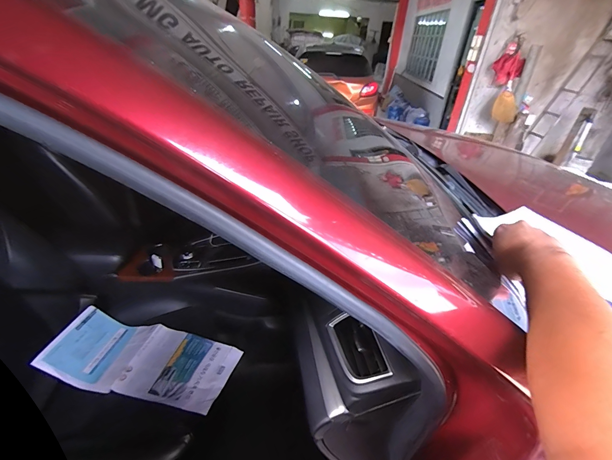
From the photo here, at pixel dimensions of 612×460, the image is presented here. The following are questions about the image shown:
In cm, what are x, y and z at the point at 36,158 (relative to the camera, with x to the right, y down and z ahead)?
(-86.6, -23.1, 97.1)

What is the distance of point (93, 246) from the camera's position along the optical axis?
1.30 meters

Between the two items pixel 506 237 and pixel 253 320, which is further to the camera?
pixel 253 320

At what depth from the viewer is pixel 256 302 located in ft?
3.39

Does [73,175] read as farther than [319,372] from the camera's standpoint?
Yes

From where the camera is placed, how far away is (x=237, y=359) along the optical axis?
84.7 cm

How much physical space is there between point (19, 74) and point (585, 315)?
44.1cm

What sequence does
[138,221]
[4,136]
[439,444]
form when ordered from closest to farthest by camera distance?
1. [439,444]
2. [4,136]
3. [138,221]

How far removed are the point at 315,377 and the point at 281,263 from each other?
34.3 cm

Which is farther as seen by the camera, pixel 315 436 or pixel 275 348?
pixel 275 348

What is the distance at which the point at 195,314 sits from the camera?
103.5cm

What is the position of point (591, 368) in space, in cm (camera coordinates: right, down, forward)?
(19.5, 9.5, 20.6)

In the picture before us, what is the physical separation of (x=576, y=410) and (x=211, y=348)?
0.83 metres

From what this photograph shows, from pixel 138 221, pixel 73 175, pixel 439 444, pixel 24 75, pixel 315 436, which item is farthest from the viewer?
pixel 138 221

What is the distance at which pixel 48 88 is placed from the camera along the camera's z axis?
0.19 metres

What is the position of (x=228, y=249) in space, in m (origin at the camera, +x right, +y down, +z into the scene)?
(-0.292, 0.074, 1.132)

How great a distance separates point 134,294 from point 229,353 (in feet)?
1.36

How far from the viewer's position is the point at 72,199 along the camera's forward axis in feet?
3.90

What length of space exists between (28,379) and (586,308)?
1.17 meters

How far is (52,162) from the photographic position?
100.1 centimetres

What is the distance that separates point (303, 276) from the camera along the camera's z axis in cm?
26.0

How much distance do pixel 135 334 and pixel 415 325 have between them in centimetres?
94.5

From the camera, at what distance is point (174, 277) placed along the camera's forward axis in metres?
1.04
